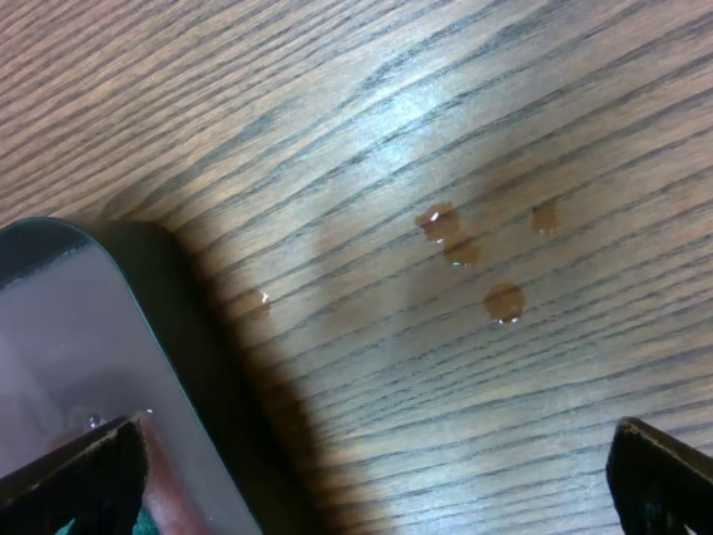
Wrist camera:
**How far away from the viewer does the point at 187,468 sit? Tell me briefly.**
Looks like 7.8 inches.

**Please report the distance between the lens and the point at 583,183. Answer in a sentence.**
Its depth is about 5.7 inches.

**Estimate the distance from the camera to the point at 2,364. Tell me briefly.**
Somewhere near 8.0 inches.

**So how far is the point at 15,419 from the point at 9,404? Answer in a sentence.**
I get 0.3 inches.

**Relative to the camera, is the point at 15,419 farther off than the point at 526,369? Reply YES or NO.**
YES

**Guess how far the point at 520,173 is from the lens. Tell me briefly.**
Maybe 5.8 inches.

